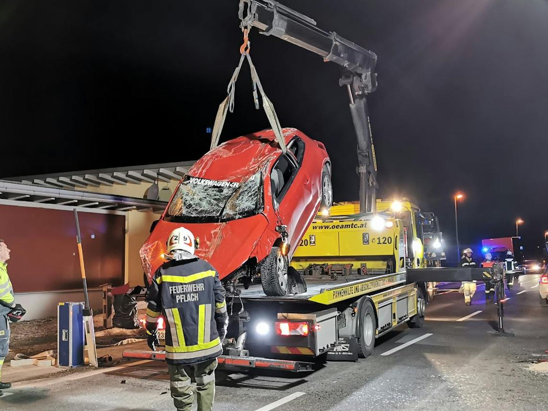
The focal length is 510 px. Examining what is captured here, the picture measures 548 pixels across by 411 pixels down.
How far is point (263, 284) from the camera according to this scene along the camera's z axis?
6.80 metres

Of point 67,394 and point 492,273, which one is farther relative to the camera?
point 492,273

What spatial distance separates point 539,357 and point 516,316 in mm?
5641

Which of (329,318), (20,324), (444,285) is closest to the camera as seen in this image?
(329,318)

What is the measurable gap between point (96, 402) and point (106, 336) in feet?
17.5

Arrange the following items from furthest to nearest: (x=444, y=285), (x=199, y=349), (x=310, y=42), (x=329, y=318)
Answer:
(x=444, y=285) → (x=310, y=42) → (x=329, y=318) → (x=199, y=349)

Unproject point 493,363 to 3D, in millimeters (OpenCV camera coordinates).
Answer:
(3275, 2373, 7867)

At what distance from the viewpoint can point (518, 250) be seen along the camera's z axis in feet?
180

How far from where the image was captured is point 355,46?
440 inches

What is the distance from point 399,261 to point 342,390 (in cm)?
499

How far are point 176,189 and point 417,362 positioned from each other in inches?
177

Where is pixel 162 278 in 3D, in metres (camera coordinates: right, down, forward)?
(-1.03, 0.67, 4.63)

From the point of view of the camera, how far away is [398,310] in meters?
10.1

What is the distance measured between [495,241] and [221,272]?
114 feet

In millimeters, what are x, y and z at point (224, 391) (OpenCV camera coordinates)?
(-611, 2293, 6184)

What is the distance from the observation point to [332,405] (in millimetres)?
5558

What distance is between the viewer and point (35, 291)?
12648 mm

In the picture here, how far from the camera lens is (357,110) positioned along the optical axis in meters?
11.9

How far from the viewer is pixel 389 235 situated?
35.1ft

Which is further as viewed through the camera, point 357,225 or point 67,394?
point 357,225

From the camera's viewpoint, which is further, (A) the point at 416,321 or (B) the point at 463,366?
(A) the point at 416,321

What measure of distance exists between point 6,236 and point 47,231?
4.13 feet

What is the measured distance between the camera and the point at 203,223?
6894 mm
